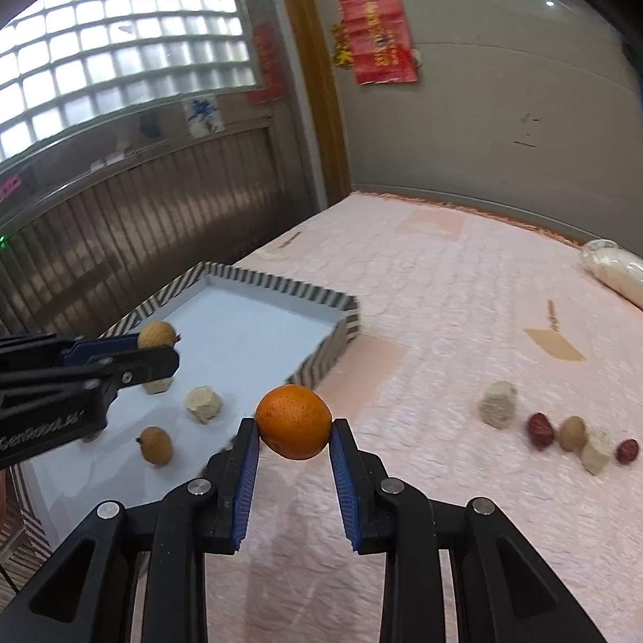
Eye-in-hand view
> would the orange-brown stemmed fruit seen at (292,418) be more than 3 inches across
Yes or no?
No.
> What's the z-distance of the brown fruit seen at (155,443) from the camera?
It's about 7.8 inches away.
> How far away does the orange-brown stemmed fruit seen at (292,418) sit from the point where this was shot?
Close to 4.3 inches.
